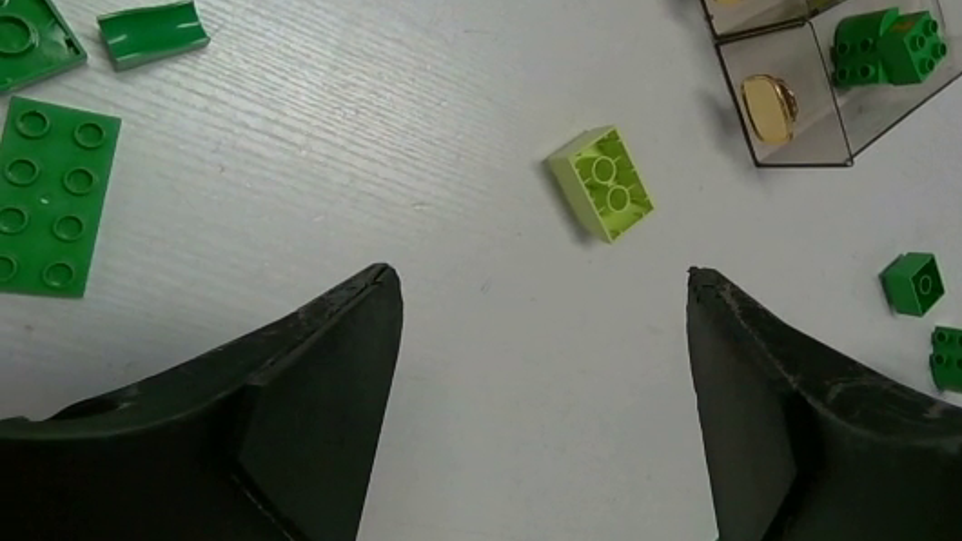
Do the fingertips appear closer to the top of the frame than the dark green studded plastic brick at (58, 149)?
No.
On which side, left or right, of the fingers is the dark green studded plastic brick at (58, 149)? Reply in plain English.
The dark green studded plastic brick at (58, 149) is positioned to the gripper's left.
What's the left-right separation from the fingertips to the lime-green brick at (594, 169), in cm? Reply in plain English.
For the fingers to line up with the lime-green brick at (594, 169), the hand should shift 1.7 cm to the right.
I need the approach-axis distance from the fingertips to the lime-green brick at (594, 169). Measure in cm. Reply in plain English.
The axial distance from the jaws to the lime-green brick at (594, 169) is 14.3 cm.
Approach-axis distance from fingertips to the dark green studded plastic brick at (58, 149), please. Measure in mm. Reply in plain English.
The approach-axis offset between the TCP and the dark green studded plastic brick at (58, 149) is 81 mm.
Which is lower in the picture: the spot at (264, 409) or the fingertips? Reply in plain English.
The spot at (264, 409) is lower in the picture.
